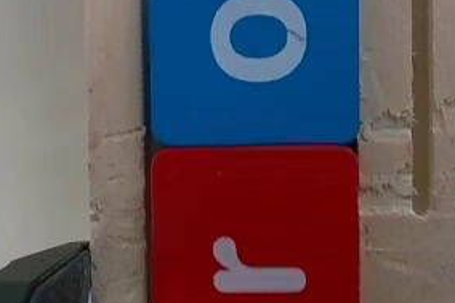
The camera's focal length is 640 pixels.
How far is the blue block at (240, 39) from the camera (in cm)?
9.5
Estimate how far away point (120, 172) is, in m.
0.099
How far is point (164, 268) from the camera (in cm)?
9.5
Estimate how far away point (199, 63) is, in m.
0.094
